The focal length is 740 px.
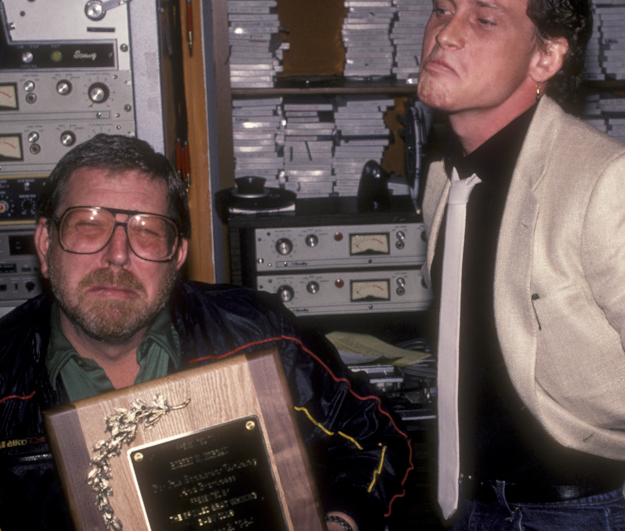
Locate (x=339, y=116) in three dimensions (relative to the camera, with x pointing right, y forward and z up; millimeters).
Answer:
(112, 3088, 618)

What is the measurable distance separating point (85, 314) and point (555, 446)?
0.85 metres

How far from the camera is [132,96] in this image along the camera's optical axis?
5.97 feet

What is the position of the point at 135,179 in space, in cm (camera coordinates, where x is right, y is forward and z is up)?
(-34, 145, 17)

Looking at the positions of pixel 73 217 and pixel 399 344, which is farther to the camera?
pixel 399 344

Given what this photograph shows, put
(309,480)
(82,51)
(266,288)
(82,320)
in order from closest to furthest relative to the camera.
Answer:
1. (309,480)
2. (82,320)
3. (82,51)
4. (266,288)

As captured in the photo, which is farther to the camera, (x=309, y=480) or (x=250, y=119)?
(x=250, y=119)

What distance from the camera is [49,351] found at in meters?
1.44

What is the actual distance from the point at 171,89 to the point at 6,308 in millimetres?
730

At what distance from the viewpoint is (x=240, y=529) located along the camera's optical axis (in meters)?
1.01

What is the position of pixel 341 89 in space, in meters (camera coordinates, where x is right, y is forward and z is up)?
(0.11, 2.88, 0.68)

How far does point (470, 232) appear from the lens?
137 centimetres

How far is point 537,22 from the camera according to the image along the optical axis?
1331 mm

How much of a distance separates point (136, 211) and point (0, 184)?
0.62m

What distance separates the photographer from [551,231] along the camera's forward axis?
116 centimetres

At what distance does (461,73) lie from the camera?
51.4 inches

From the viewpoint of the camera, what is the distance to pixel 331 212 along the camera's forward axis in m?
2.53

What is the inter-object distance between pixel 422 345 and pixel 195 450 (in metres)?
1.50

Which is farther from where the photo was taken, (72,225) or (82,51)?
(82,51)

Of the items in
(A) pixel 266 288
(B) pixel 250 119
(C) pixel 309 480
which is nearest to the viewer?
(C) pixel 309 480

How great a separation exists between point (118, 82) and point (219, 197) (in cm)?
71

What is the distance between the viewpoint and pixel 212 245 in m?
2.54

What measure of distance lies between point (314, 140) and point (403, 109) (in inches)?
17.5
